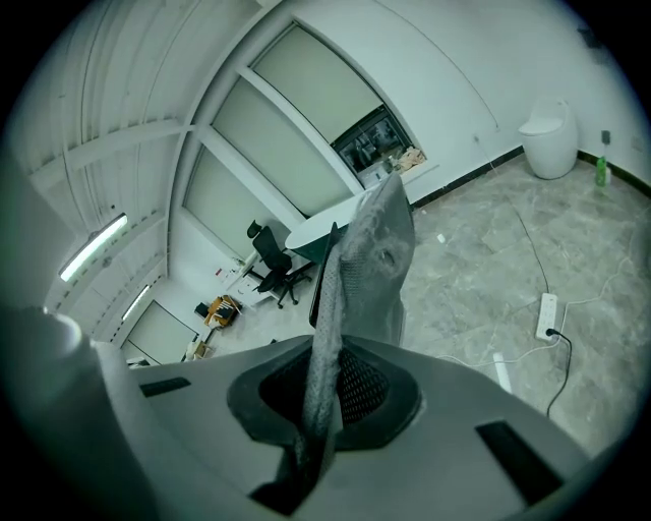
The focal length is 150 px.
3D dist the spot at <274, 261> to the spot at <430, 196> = 2.19 metres
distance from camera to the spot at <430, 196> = 1.44 metres
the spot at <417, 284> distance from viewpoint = 0.99 metres
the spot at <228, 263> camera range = 2.90 metres
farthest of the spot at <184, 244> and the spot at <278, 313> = the spot at <184, 244>
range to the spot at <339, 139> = 1.44 metres
